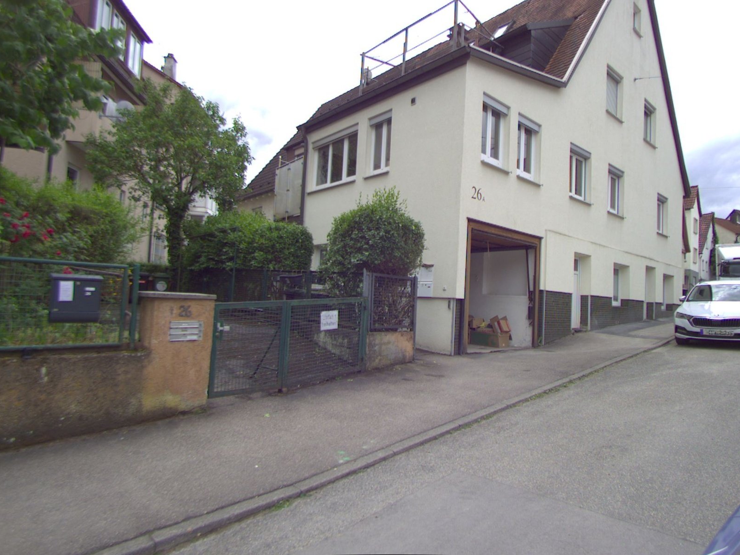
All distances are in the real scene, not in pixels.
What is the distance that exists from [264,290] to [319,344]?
2542 mm

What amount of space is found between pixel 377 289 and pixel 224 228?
562 cm

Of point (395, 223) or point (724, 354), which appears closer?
point (395, 223)

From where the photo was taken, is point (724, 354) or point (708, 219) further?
point (708, 219)

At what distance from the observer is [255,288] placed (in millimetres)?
10721

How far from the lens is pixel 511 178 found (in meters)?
10.0

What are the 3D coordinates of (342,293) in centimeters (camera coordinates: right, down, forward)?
(-47, 26, 798)

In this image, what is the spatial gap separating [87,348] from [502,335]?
28.8 ft

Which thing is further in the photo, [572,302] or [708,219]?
[708,219]

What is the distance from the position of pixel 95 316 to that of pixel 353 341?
3525 millimetres

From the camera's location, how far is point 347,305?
6.75 metres

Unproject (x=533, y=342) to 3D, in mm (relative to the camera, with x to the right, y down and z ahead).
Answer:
(3914, 1495, 10869)

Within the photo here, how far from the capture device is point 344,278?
26.6 ft

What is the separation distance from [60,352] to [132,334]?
79cm

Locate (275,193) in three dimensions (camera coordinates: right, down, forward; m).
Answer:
(-3.03, -2.63, 14.98)

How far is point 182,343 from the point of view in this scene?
4.81 metres

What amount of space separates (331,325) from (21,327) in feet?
14.0

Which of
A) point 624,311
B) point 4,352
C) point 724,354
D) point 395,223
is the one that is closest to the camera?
point 4,352

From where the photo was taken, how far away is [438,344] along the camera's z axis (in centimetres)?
913

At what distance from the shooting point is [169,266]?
48.8 feet

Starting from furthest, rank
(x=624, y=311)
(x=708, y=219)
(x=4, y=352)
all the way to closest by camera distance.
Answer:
(x=708, y=219)
(x=624, y=311)
(x=4, y=352)

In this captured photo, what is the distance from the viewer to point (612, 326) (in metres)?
12.9

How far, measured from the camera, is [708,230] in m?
49.0
